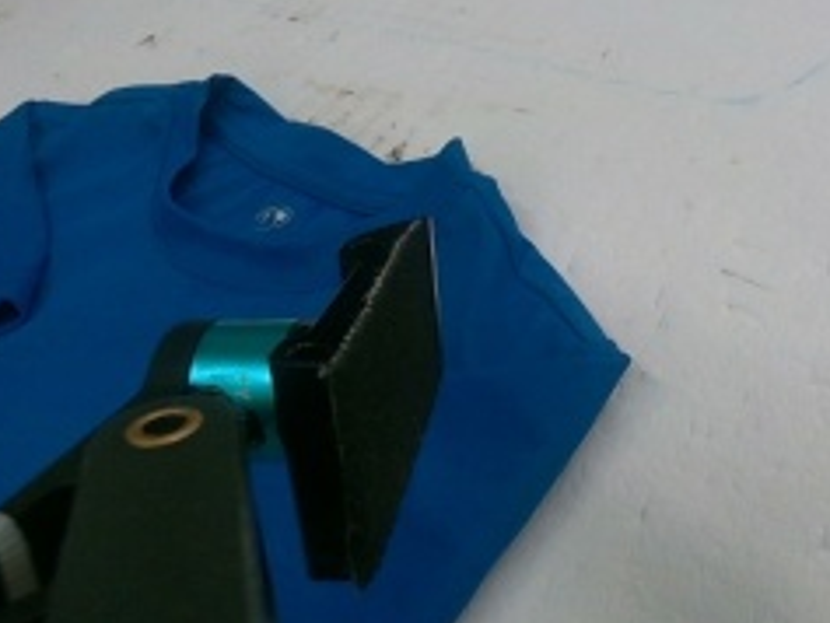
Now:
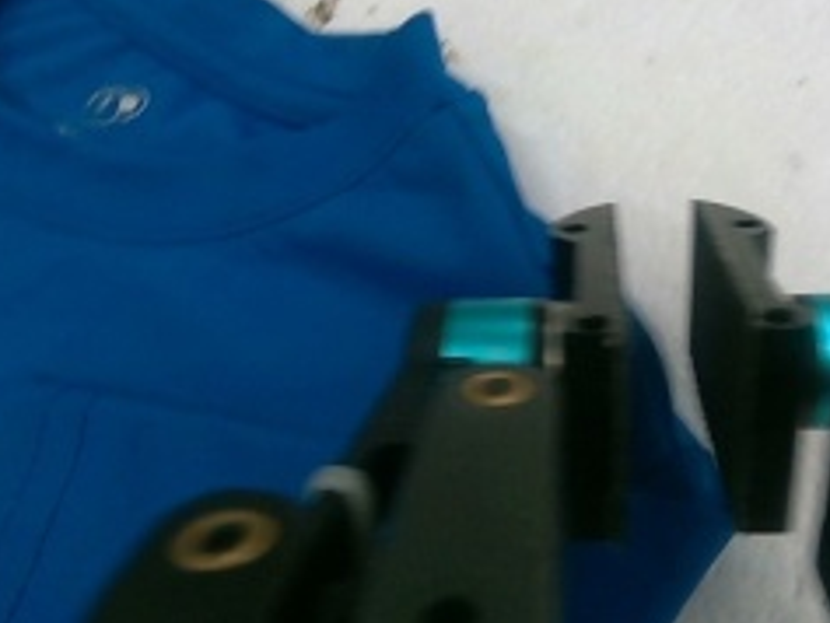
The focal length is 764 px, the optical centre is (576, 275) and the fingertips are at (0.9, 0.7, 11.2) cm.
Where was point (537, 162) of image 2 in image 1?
[533, 222]
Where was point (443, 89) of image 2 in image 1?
[468, 178]
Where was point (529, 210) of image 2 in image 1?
[528, 249]
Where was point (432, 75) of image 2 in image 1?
[461, 171]
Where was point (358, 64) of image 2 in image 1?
[416, 176]
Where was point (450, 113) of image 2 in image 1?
[472, 191]
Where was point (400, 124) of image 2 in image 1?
[447, 208]
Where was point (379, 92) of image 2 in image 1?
[428, 188]
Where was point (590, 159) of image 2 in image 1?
[565, 218]
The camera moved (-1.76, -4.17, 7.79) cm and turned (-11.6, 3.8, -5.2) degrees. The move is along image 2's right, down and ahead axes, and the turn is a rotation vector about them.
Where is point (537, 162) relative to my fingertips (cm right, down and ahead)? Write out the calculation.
In image 1: (533, 222)
Lens distortion: small
With the camera's turn undone = (533, 222) rotated by (11.6, -3.8, 5.2) degrees = (492, 55)
Parallax in y = 55 - 162 = -107 px
Pixels from centre = 55 - 275 = -220 px
Depth = (focal length * move down - pixels from centre * move ahead) / parallax = (764 * (-4.17) - (-220) * 7.79) / (-107) = (-3185.88 - (-1713.8)) / (-107) = -1472.08 / (-107) = 13.8 cm
Right of the camera = (x - centre x) * depth / focal length = (537 - 576) * 13.8 / 764 = -0.7 cm
Down from the camera = (y - centre y) * depth / focal length = (162 - 275) * 13.8 / 764 = -2.0 cm
From the fingertips = (right, down, depth) - fingertips = (-0.7, -2.0, 13.8) - (0.9, 0.7, 11.2) = (-1.6, -2.7, 2.6) cm
Between the fingers? no
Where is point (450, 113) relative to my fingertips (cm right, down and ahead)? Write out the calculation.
In image 1: (472, 191)
Lens distortion: small
With the camera's turn undone = (472, 191) rotated by (11.6, -3.8, 5.2) degrees = (430, 15)
Parallax in y = 15 - 113 = -98 px
Pixels from centre = 15 - 275 = -260 px
Depth = (focal length * move down - pixels from centre * move ahead) / parallax = (764 * (-4.17) - (-260) * 7.79) / (-98) = (-3185.88 - (-2025.4)) / (-98) = -1160.48 / (-98) = 11.8 cm
Right of the camera = (x - centre x) * depth / focal length = (450 - 576) * 11.8 / 764 = -1.9 cm
Down from the camera = (y - centre y) * depth / focal length = (113 - 275) * 11.8 / 764 = -2.5 cm
From the fingertips = (right, down, depth) - fingertips = (-1.9, -2.5, 11.8) - (0.9, 0.7, 11.2) = (-2.8, -3.2, 0.6) cm
Between the fingers? no
